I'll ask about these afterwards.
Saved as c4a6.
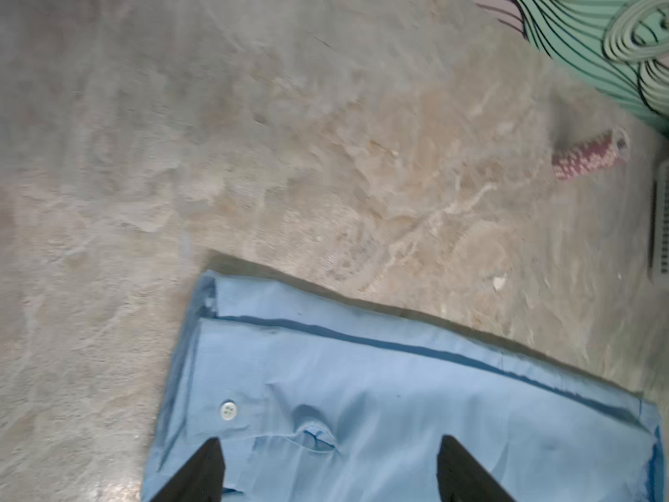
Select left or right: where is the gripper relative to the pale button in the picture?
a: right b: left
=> a
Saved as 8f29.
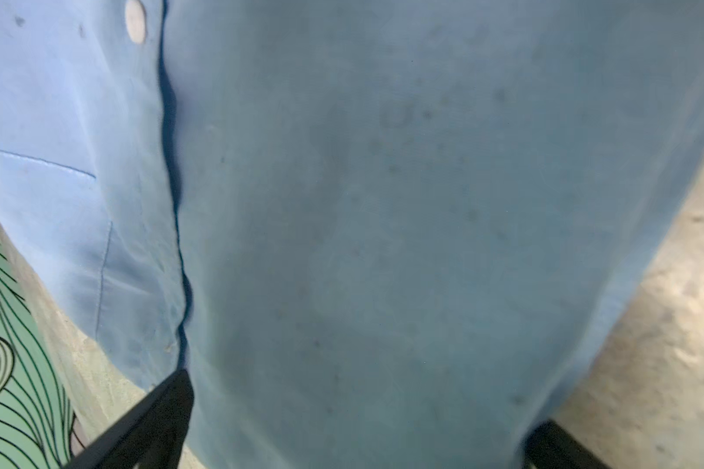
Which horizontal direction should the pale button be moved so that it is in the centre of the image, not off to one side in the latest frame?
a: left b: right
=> b
